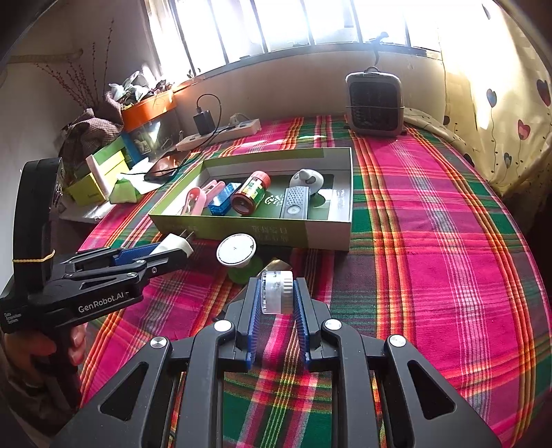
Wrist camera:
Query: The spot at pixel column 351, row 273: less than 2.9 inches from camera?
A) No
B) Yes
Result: A
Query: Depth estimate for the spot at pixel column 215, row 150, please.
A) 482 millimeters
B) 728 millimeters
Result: A
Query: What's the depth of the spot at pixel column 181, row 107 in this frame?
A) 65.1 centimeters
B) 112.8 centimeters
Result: A
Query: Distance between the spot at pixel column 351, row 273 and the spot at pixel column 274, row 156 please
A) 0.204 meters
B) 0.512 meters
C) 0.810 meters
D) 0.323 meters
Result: A
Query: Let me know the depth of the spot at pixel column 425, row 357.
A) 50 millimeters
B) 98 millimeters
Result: B
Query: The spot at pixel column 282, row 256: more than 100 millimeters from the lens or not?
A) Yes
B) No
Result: A
